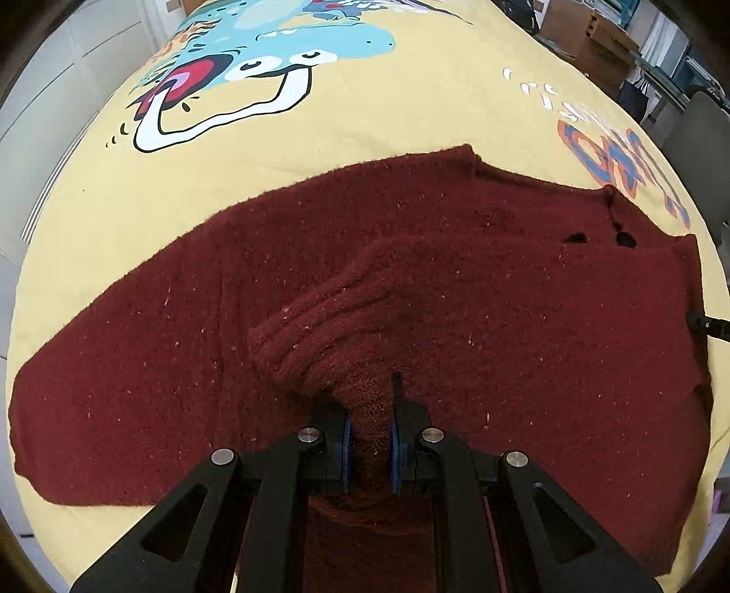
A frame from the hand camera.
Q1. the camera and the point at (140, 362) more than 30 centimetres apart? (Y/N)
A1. N

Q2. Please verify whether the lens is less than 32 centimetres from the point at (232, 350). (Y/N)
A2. Y

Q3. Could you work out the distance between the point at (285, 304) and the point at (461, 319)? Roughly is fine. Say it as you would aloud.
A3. Nine centimetres

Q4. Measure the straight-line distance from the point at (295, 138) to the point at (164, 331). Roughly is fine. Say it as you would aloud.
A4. Eighteen centimetres

